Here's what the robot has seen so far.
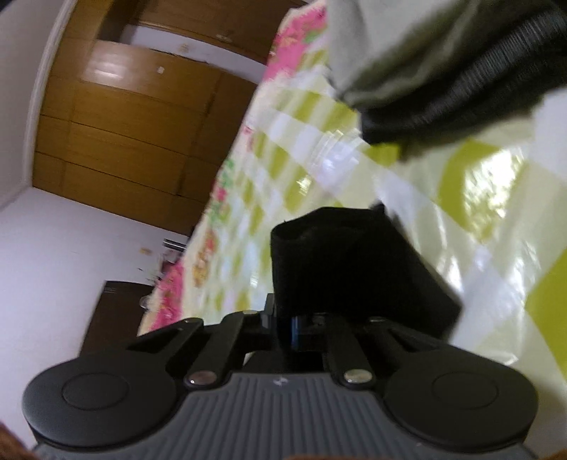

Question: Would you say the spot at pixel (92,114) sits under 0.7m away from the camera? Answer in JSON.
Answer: {"result": false}

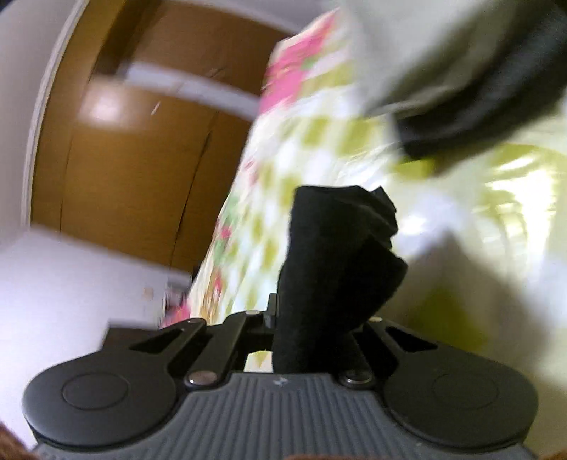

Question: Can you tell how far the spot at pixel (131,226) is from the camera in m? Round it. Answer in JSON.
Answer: {"result_m": 2.3}

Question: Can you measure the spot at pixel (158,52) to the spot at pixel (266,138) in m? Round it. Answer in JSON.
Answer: {"result_m": 2.6}

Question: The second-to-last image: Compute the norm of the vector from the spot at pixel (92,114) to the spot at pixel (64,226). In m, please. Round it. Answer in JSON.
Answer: {"result_m": 1.1}

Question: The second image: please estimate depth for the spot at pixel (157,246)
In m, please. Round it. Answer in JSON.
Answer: {"result_m": 2.5}

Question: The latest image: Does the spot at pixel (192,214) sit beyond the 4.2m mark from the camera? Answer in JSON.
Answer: {"result": false}

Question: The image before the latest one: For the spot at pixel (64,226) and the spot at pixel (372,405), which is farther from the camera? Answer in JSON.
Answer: {"result": "spot at pixel (64,226)"}

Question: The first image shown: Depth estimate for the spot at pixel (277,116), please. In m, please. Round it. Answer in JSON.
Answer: {"result_m": 0.5}

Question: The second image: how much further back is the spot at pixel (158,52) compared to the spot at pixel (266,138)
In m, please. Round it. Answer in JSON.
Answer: {"result_m": 1.4}

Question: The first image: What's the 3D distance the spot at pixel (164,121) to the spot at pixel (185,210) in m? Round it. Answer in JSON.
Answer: {"result_m": 0.9}

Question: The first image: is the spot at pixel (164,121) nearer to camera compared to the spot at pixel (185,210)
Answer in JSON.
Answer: {"result": true}

